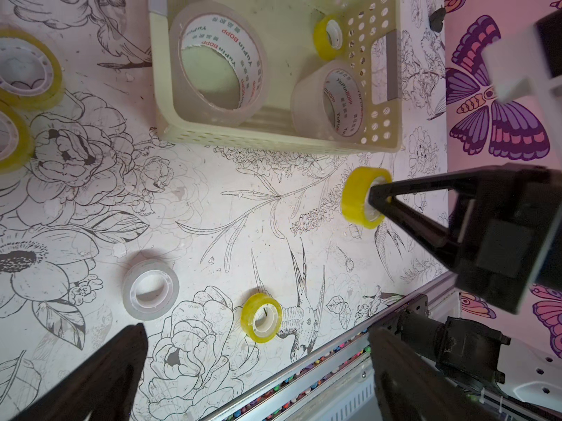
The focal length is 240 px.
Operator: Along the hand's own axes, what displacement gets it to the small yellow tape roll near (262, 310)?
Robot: 0.7 cm to the right, then 15.0 cm down, then 14.2 cm forward
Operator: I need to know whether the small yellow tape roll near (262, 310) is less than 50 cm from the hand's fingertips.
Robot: Yep
